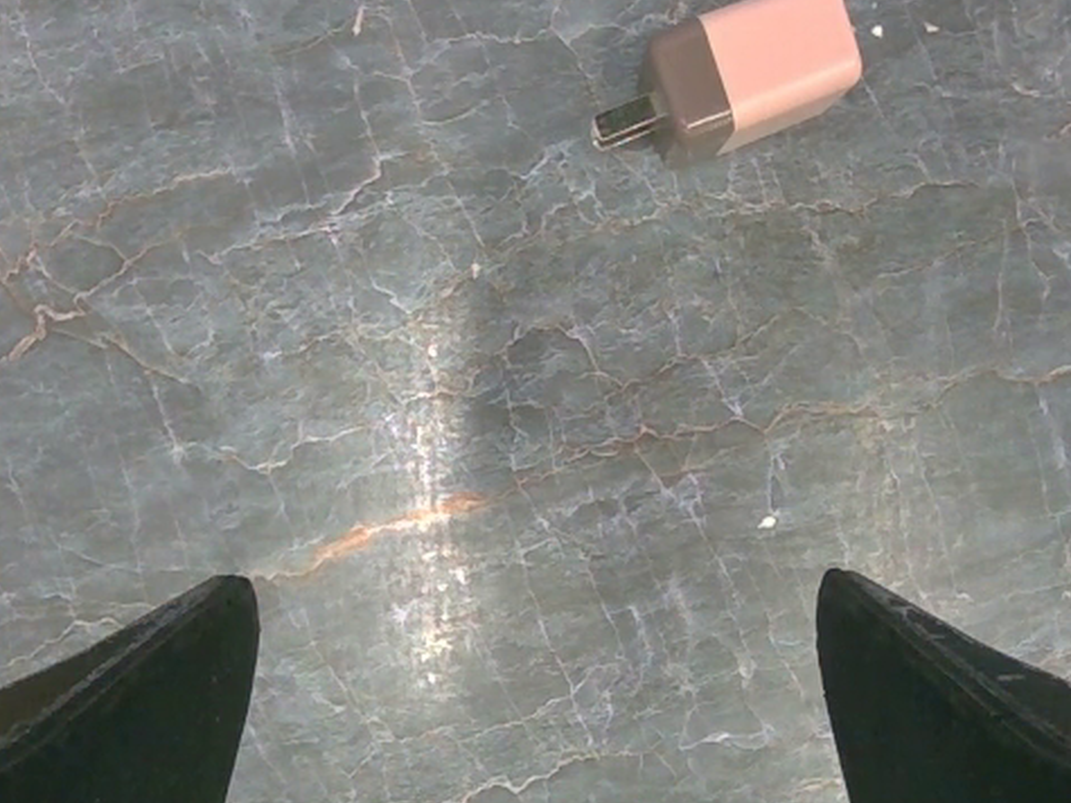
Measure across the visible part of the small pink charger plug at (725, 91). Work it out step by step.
Physical size ≈ 2.9 cm
Edge pixels: (700, 17), (744, 143)
Size in pixels = √((744 - 700)² + (143 - 17)²) = 133 px
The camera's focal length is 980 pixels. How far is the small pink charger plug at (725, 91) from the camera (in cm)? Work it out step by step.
Depth = focal length × physical size / size in pixels = 980 × 2.9 / 133 = 21.4 cm
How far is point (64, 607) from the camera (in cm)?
28.8
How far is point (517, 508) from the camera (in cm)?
27.6
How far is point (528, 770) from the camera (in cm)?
28.8
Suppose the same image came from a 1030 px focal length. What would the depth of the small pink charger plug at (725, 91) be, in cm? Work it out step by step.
Depth = focal length × physical size / size in pixels = 1030 × 2.9 / 133 = 22.5 cm
